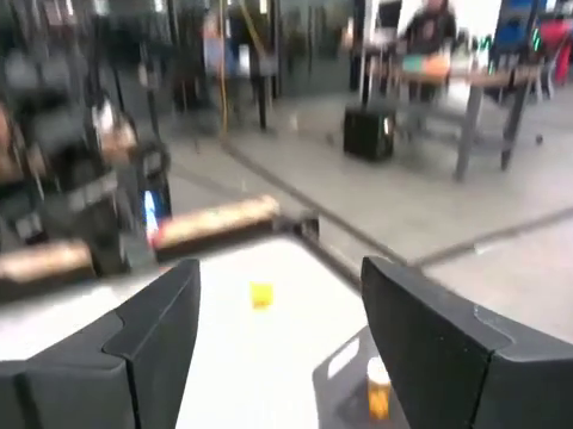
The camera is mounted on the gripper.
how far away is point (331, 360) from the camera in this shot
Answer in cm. 42 cm
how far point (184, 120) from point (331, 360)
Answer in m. 4.58 m
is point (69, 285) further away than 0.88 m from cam no
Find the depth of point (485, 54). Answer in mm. 3316 mm
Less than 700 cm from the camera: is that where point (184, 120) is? yes
